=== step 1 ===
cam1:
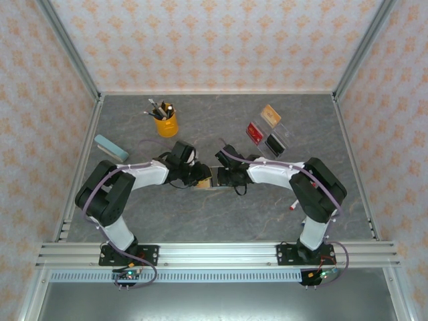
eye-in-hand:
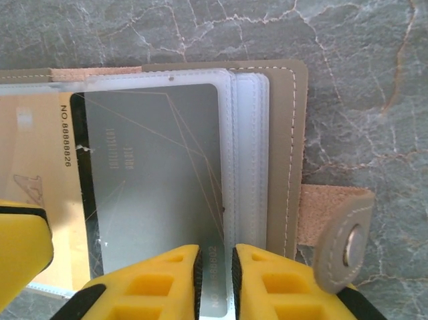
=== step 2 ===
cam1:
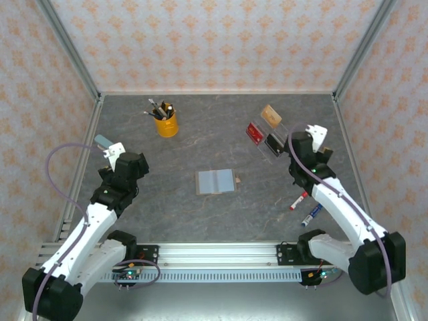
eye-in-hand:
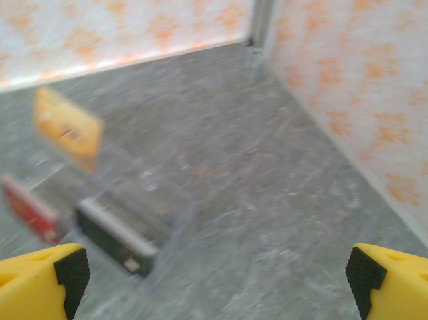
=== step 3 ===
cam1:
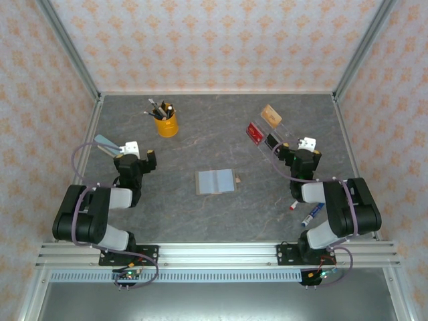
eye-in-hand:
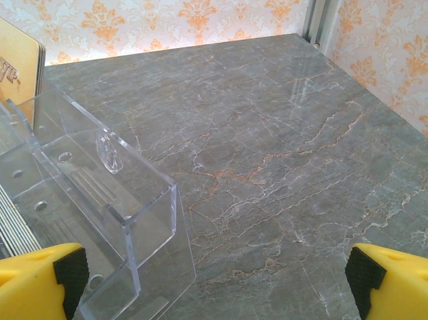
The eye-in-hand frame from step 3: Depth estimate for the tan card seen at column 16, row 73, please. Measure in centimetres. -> 14.9 cm
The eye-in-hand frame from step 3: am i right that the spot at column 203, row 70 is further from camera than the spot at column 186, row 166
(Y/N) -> Y
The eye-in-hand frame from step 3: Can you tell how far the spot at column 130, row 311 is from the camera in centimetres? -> 15.3 cm
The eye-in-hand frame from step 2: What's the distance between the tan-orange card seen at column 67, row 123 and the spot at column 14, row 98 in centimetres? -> 24.3 cm
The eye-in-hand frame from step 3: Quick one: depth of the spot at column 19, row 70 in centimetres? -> 14.6 cm
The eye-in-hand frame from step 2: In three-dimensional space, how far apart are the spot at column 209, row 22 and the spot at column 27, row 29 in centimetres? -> 30.8 cm
